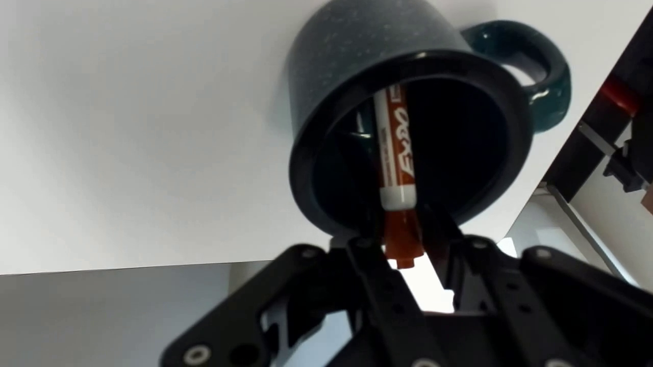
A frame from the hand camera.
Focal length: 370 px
Q1. Find the depth of the red-orange cap at (402, 232).
A) 0.168m B) 0.082m
A1. A)

Q2. So how far away from us is the marker at (398, 173) in this picture?
A) 0.297m B) 0.164m
A2. B)

Q3. Given 0.3m, is the spot at pixel (396, 16) nearer the camera than that?
A) Yes B) No
A3. A)

Q4. The printed barrel at (393, 137) is how far from the camera?
A) 0.058m B) 0.115m C) 0.082m D) 0.162m
A4. D)

Q5. Report the depth value at the spot at pixel (80, 305).
A) 0.454m B) 0.941m C) 0.219m D) 0.106m
A5. B)

